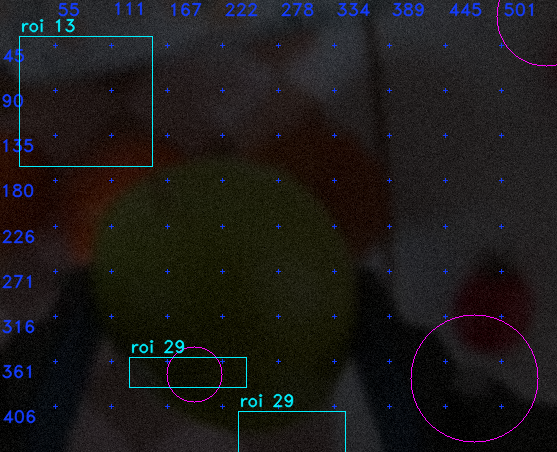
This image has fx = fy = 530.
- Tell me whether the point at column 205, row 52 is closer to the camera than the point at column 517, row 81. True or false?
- False.
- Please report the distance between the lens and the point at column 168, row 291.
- ~8.9 cm.
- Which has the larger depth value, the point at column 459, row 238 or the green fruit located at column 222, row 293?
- The point at column 459, row 238.
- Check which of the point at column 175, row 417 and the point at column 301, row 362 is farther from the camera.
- The point at column 175, row 417.
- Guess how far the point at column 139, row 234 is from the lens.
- ~9.2 cm.
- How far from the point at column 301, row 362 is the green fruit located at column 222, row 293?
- ~2.0 cm.
